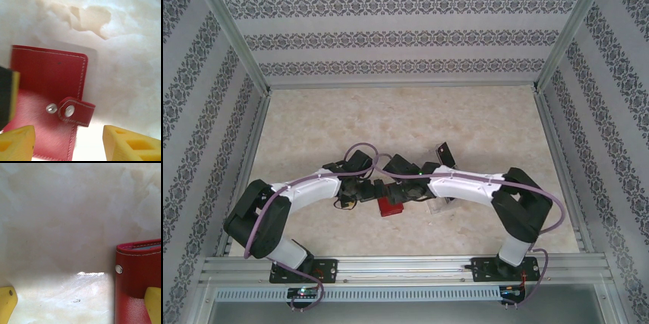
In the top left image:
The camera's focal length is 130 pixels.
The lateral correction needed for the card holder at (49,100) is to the left.
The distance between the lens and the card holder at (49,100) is 4.8 inches.
